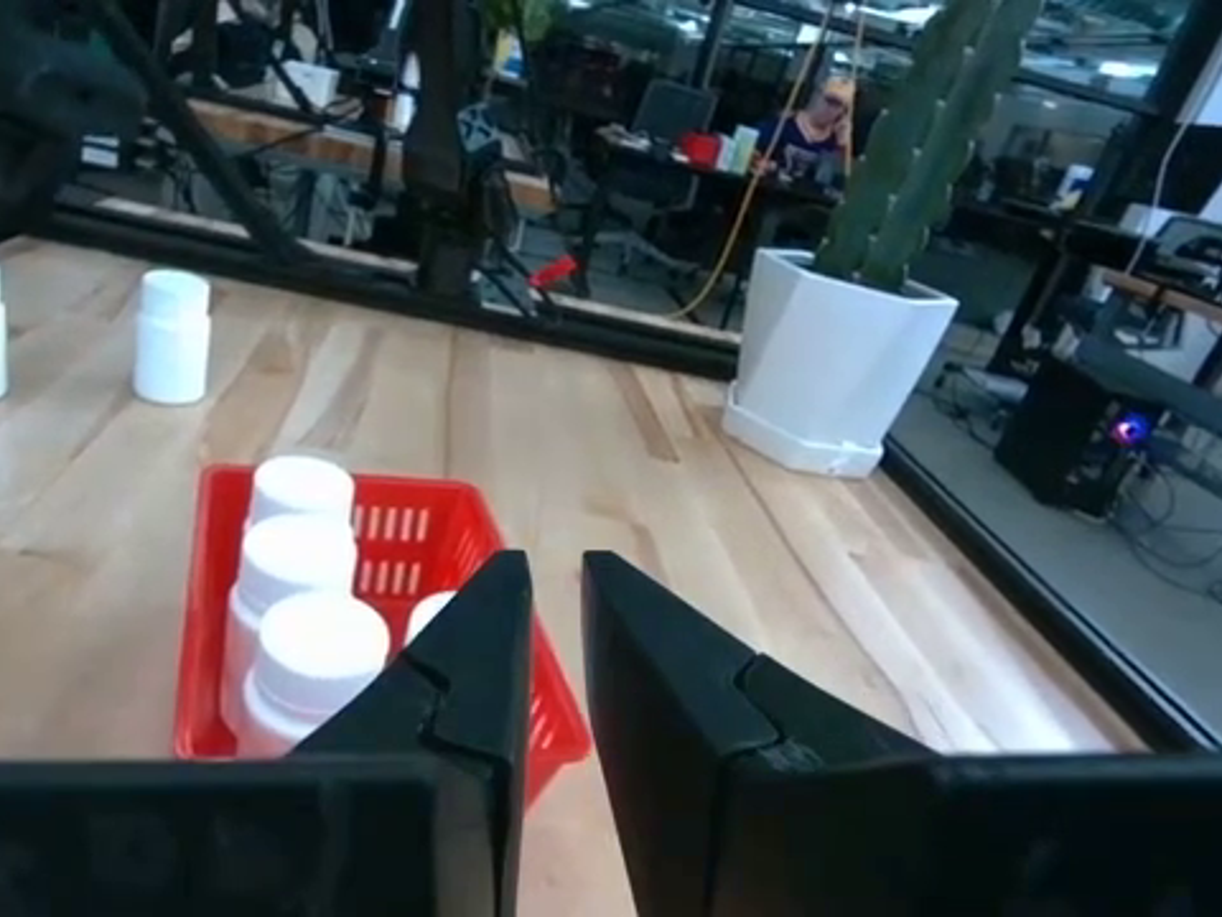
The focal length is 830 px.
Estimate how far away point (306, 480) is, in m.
0.303
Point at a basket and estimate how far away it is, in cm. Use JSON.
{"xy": [428, 533], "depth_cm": 35.8}
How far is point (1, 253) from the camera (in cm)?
65.7
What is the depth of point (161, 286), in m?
0.471
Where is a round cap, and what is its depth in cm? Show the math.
Pixel: (299, 559)
Edge pixels: (241, 571), (355, 544)
Size in the image = sqrt((355 - 241)^2 + (571 - 544)^2) = 117 px
True size: about 3.7 cm
Depth = focal length * true size / size in the image = 830 * 3.7 / 117 = 26.2 cm
